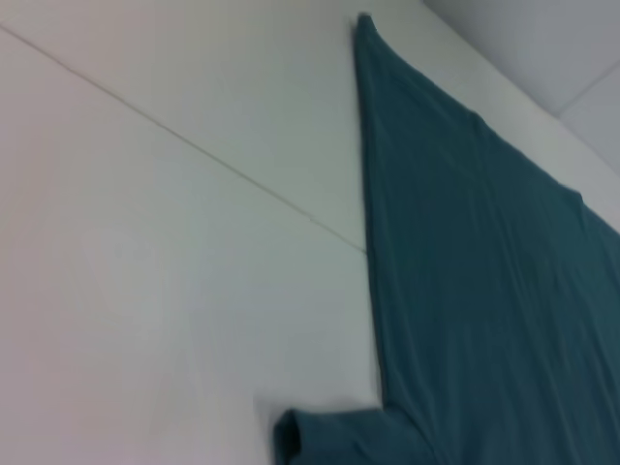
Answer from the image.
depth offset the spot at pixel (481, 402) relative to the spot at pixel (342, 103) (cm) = -12
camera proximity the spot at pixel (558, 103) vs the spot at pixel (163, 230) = spot at pixel (163, 230)
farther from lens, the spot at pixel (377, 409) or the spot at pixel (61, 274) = spot at pixel (377, 409)
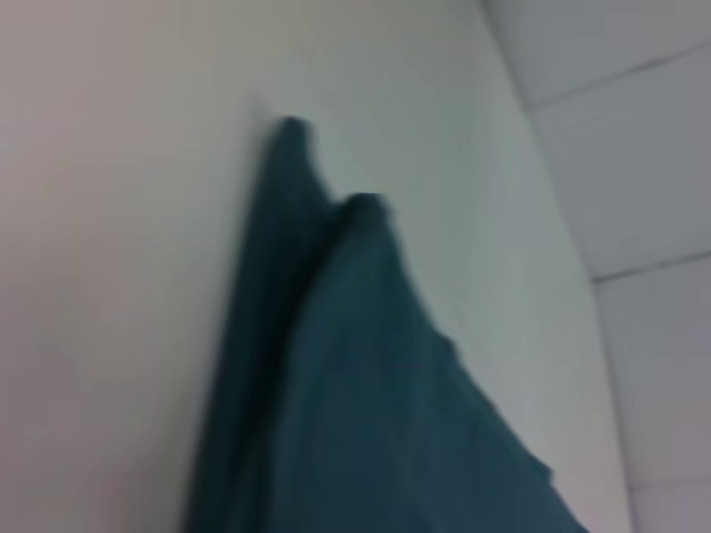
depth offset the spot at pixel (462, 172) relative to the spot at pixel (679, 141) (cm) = -43
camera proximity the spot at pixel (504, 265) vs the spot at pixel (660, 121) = spot at pixel (504, 265)
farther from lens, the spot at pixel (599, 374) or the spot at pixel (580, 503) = spot at pixel (599, 374)
